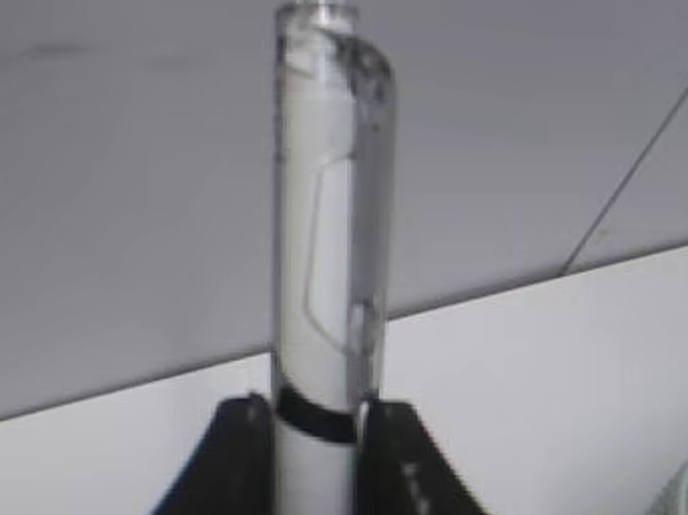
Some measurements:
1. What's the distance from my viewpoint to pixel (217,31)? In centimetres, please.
Estimated at 24.2 centimetres.
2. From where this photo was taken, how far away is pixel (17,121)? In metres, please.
0.237 metres, roughly.
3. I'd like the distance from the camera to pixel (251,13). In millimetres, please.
The depth is 242 millimetres.
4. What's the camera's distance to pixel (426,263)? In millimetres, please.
The depth is 387 millimetres.
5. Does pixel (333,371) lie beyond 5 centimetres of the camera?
Yes.
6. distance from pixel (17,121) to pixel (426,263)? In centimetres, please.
About 19.1 centimetres apart.
